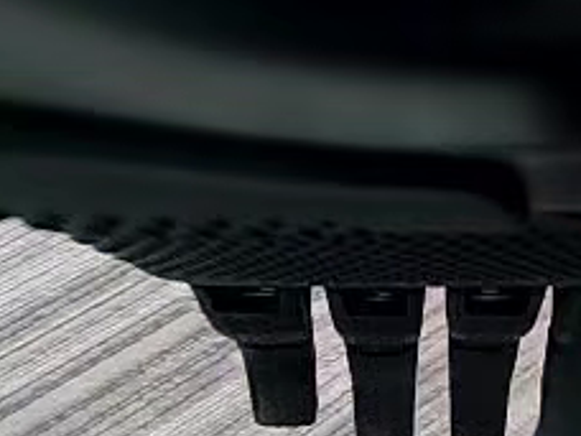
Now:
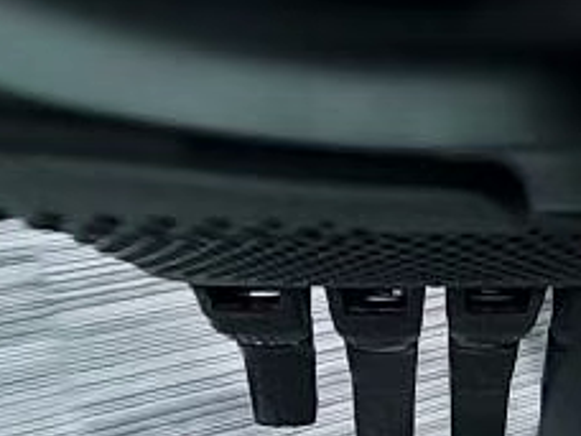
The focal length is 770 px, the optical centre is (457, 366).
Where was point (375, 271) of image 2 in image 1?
on the gripper
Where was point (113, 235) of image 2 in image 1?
on the gripper
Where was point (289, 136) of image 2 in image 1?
on the gripper
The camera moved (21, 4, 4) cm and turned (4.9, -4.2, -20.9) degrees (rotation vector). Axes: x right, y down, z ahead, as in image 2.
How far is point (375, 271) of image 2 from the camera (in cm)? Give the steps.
In image 1: it moves with the camera, so can't triangulate
Depth ~ 9.4 cm
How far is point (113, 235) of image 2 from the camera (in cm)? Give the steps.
In image 1: it moves with the camera, so can't triangulate
Depth ~ 8.0 cm
